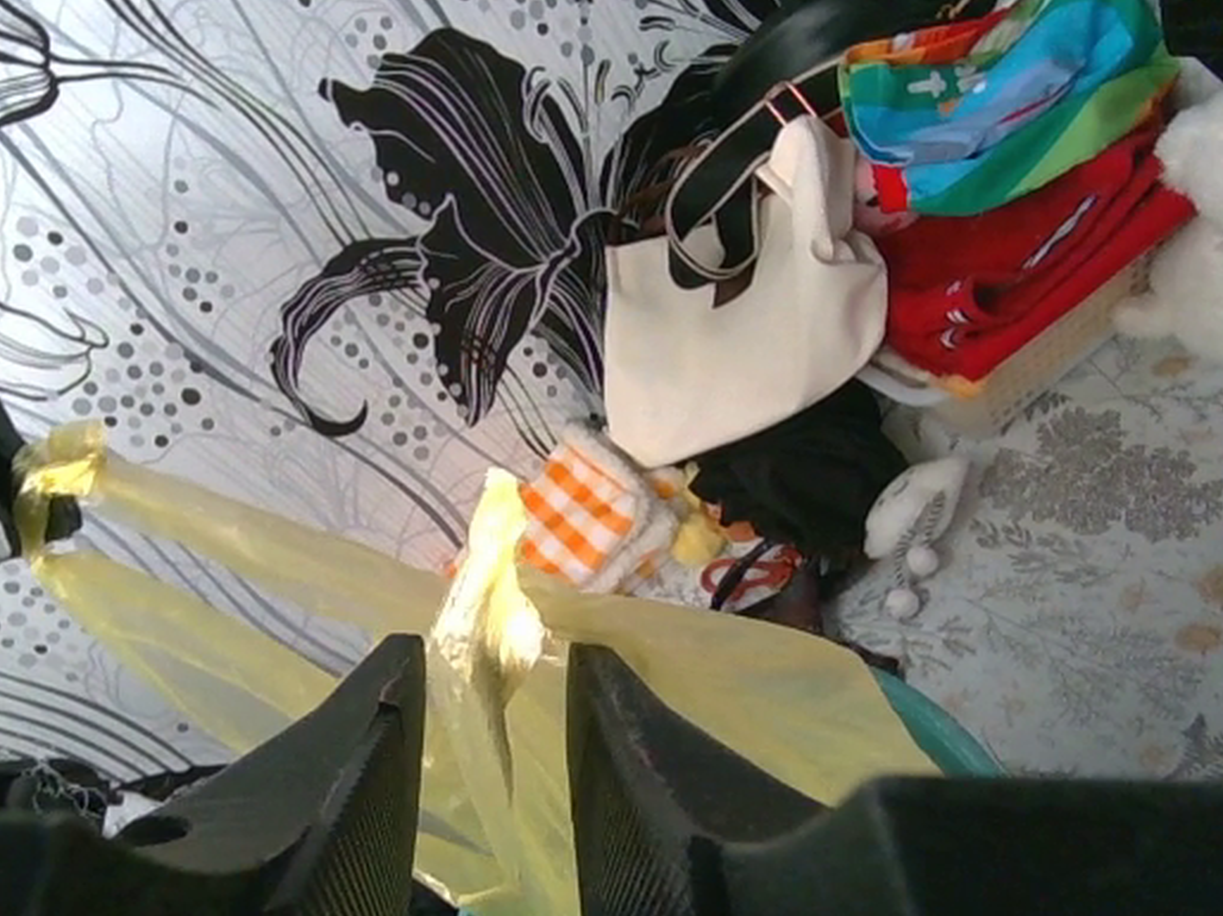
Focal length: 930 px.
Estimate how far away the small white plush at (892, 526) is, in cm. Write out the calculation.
Physical size ≈ 4.8 cm
Endpoints: (867, 519), (933, 539)
Apparent size = sqrt((933 - 867)^2 + (539 - 519)^2) = 69 px
Depth = focal length * physical size / apparent size = 930 * 4.8 / 69 = 64.7 cm
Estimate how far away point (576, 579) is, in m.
0.823
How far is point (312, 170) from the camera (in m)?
0.738
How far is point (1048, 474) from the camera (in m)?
0.663
